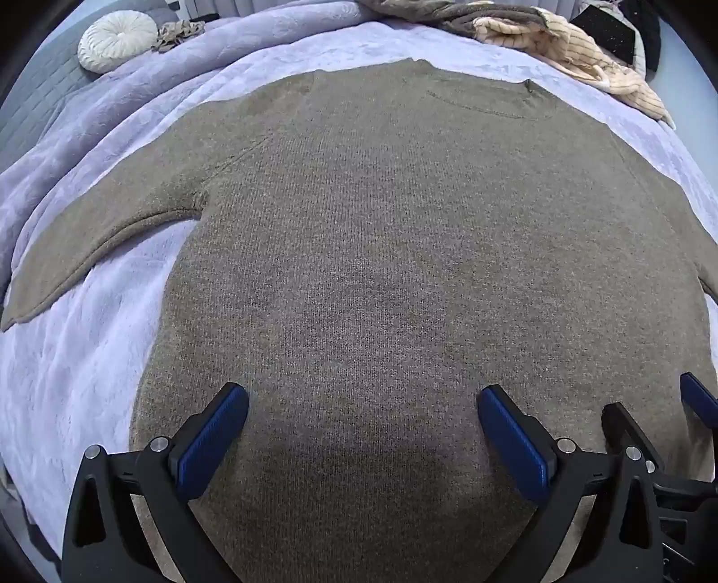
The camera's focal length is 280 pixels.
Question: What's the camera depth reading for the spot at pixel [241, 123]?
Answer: 16.4 centimetres

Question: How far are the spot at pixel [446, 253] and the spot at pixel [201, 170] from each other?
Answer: 15.5 centimetres

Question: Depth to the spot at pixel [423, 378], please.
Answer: 8.9 centimetres

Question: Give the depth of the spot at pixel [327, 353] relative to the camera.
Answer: 9.4 centimetres

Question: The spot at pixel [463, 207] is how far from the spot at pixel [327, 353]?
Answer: 8.8 centimetres

